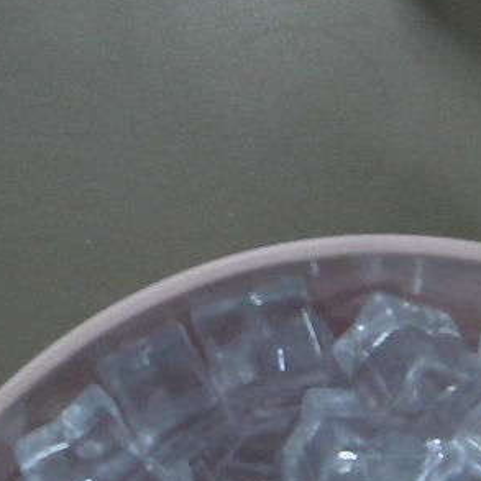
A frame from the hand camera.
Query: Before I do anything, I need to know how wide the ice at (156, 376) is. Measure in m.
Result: The physical width of the ice at (156, 376) comes out to 0.024 m.
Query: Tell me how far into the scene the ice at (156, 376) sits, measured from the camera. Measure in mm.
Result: The z-distance from the camera to the ice at (156, 376) is 197 mm.
